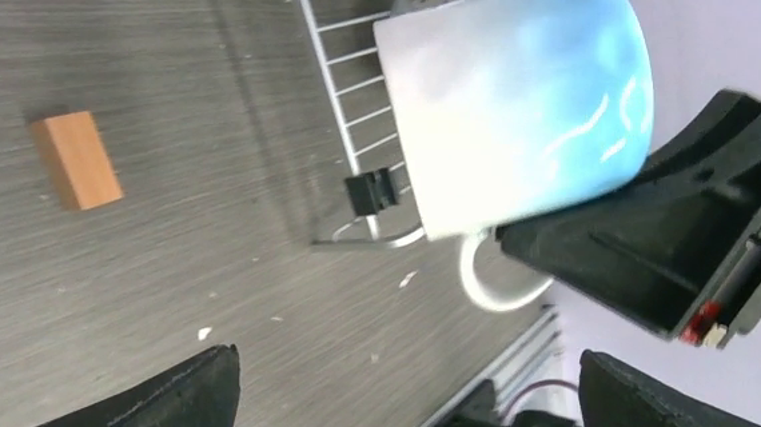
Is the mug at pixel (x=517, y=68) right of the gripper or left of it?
right
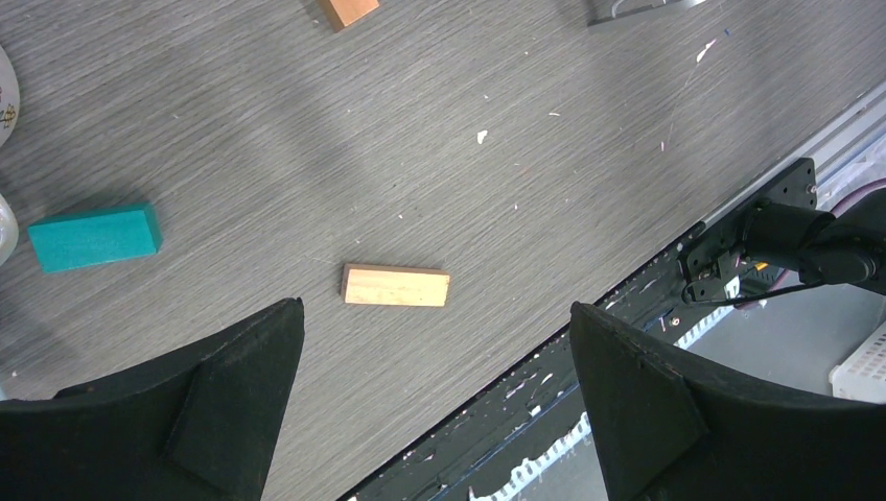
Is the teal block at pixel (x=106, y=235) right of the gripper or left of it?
left
